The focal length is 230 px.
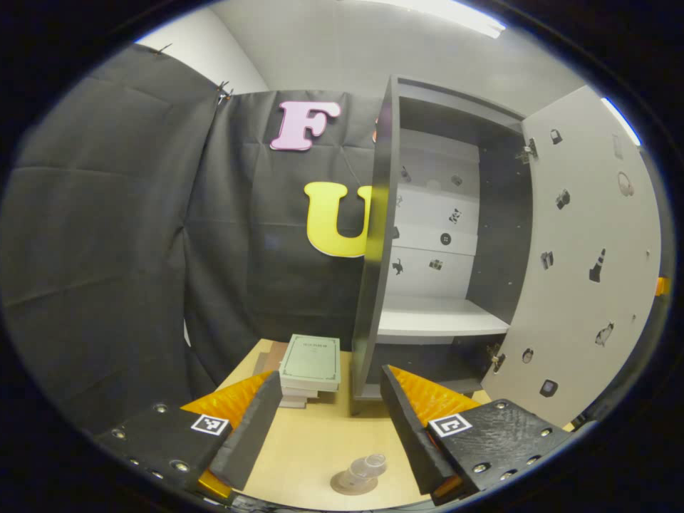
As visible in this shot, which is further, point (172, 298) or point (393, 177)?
point (172, 298)

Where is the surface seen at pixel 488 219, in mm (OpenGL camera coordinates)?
(491, 143, -638)

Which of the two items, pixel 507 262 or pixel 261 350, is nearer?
pixel 507 262

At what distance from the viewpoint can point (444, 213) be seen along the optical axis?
2.328 ft

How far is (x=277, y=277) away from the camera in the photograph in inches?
35.40

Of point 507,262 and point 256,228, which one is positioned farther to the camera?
point 256,228

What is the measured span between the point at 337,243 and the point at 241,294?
1.574 ft

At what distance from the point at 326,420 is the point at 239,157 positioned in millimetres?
1187

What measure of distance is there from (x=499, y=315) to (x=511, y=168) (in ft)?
1.586

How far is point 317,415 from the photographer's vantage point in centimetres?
51.1

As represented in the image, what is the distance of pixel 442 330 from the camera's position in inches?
17.87

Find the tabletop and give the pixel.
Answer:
(312, 445)

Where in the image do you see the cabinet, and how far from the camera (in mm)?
(439, 236), 717 mm

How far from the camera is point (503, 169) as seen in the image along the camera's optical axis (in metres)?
0.528

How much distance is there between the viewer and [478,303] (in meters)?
0.645

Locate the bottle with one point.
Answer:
[363, 470]

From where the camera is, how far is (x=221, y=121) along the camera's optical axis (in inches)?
32.29

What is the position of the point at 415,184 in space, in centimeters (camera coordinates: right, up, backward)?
(25.0, 27.6, -70.4)

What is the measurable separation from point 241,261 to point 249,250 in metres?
0.067

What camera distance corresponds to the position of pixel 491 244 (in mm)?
612
